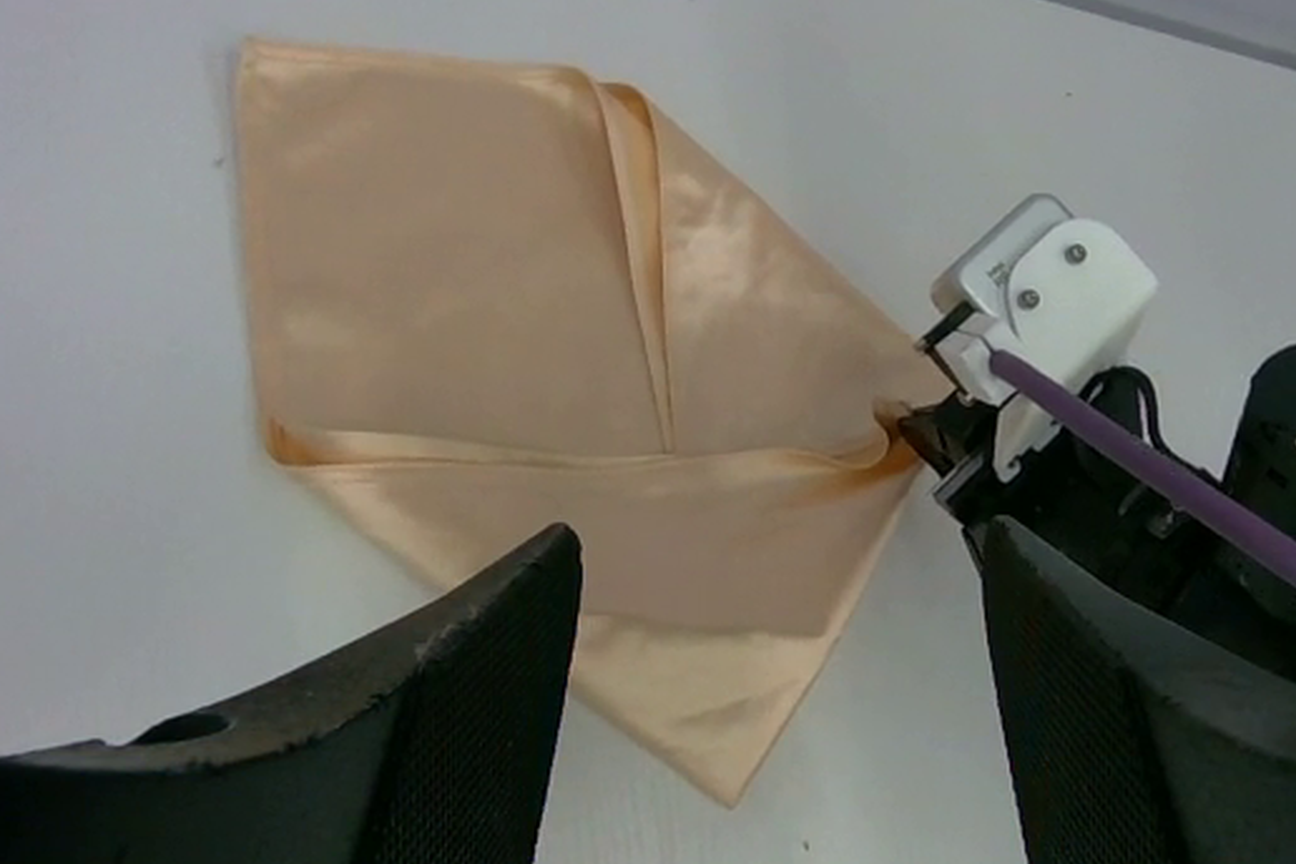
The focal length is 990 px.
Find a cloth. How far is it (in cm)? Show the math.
Location: (531, 315)
Opposite edges: (237, 112), (861, 587)
Apparent span = √((861 − 237)² + (587 − 112)²) = 784 px
Physical span ≈ 32.8 cm
Distance from the camera = focal length × physical span / apparent span = 990 × 32.8 / 784 = 41.4 cm
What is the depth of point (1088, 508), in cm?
31.2
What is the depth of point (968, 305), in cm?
27.5
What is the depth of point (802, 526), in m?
0.44
